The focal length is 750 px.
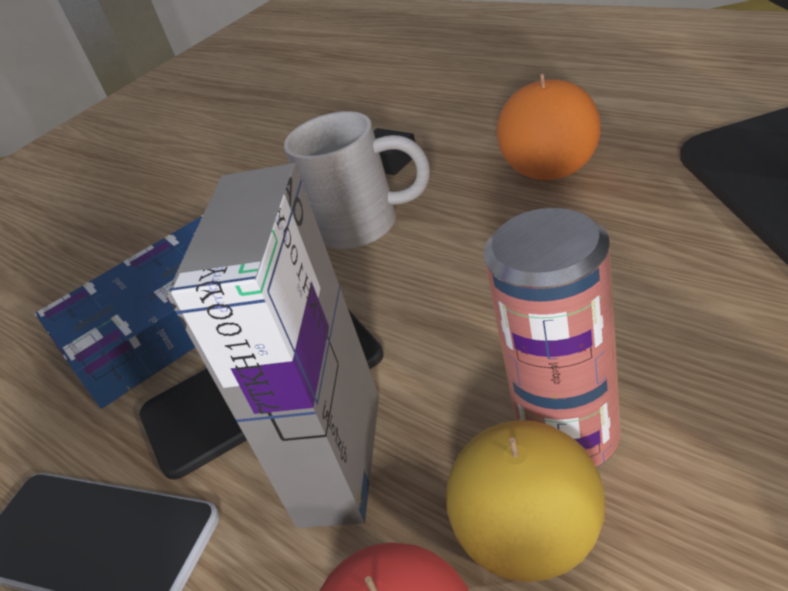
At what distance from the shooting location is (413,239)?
572mm

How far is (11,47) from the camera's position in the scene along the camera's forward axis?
9.201 feet

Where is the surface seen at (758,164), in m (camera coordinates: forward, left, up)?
(0.528, -0.258, 0.093)

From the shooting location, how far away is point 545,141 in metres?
0.543

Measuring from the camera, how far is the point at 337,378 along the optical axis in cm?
37.3

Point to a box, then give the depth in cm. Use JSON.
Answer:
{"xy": [282, 343], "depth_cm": 30.6}

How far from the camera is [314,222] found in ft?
1.210

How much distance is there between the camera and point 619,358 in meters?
0.434

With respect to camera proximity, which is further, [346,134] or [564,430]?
[346,134]

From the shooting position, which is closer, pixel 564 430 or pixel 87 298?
pixel 564 430

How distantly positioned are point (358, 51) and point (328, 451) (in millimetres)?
648

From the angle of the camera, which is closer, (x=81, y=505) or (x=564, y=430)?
(x=564, y=430)

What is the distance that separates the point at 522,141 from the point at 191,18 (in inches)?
97.85

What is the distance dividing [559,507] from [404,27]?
738 mm

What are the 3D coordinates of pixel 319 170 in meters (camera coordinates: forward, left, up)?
(0.538, 0.054, 0.090)

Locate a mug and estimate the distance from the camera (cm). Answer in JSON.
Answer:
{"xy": [351, 177], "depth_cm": 54.4}

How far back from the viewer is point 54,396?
527 millimetres

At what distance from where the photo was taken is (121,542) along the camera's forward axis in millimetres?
406

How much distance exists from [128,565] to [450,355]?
0.712ft
